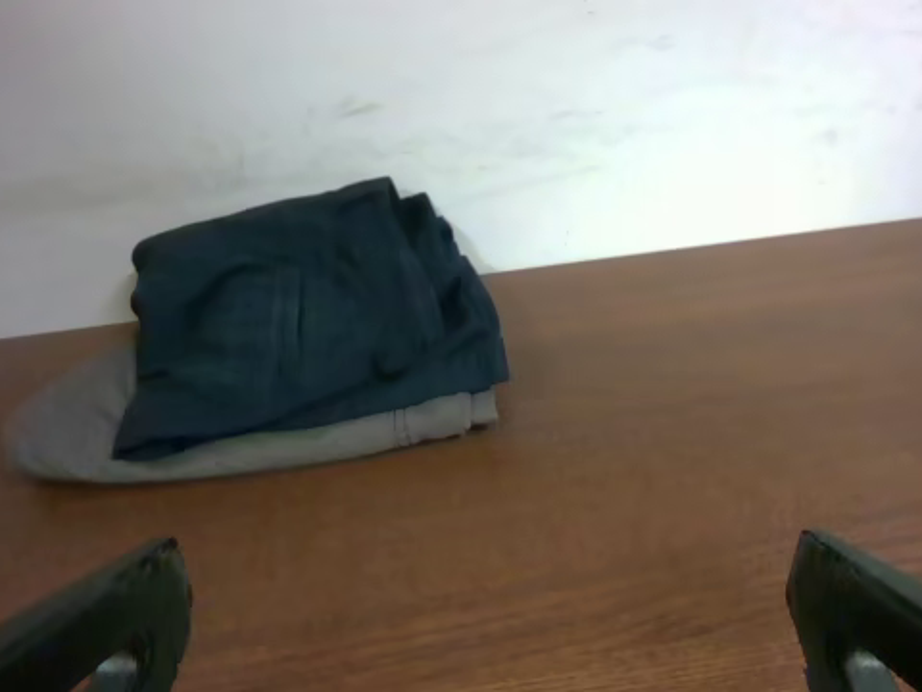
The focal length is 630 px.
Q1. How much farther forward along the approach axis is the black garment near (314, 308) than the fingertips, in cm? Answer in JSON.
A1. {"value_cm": 33.7}

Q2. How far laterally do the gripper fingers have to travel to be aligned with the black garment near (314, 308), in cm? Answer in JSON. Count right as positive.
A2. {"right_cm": -12.7}

